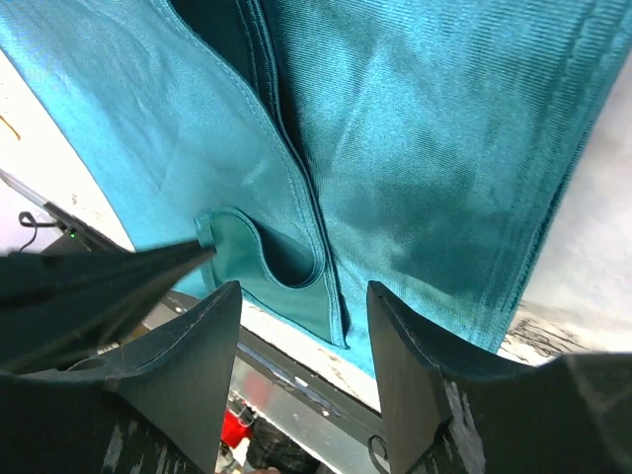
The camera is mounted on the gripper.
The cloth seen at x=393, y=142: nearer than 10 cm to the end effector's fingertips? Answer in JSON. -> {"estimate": true}
